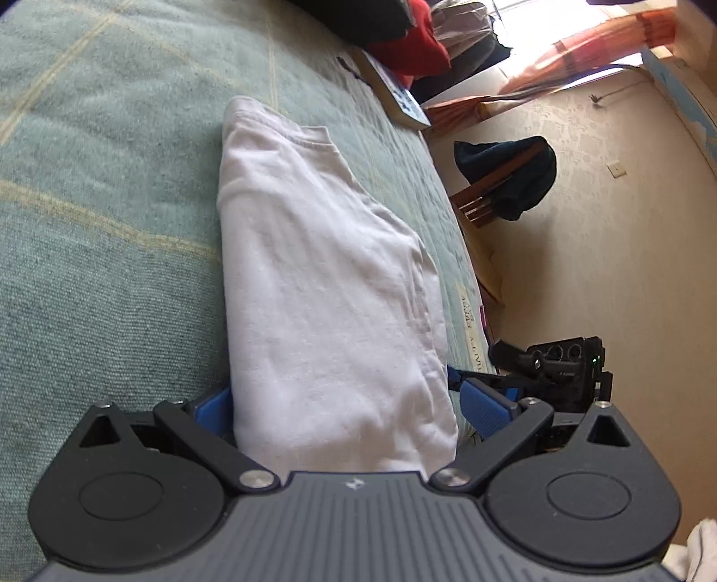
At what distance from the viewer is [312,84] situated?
31.6 centimetres

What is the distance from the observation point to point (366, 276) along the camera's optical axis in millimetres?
215

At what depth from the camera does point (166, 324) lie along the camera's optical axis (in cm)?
11.7

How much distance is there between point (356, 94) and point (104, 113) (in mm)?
417

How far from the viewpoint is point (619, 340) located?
1.18 meters

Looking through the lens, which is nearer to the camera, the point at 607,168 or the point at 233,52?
the point at 233,52

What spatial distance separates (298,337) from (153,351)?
0.06 m

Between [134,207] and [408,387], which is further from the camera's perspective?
[408,387]

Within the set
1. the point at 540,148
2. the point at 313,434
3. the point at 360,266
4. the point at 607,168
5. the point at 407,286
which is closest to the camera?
the point at 313,434

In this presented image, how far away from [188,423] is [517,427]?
3.42 inches

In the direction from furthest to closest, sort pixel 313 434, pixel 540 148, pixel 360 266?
pixel 540 148
pixel 360 266
pixel 313 434

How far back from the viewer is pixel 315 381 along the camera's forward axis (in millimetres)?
143

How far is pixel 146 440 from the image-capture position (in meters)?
0.08

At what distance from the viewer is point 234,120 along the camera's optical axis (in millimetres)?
160

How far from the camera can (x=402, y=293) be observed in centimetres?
25.3

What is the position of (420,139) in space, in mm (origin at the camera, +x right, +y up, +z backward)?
(165, 412, -765)

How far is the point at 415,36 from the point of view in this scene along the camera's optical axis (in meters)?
0.68

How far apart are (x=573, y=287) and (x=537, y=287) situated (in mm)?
183

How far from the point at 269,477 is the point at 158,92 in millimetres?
198

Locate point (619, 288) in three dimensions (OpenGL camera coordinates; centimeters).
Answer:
(124.0, 6.7, -120.7)

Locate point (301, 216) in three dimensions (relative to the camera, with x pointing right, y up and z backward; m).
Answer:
(-0.029, 0.046, -0.172)
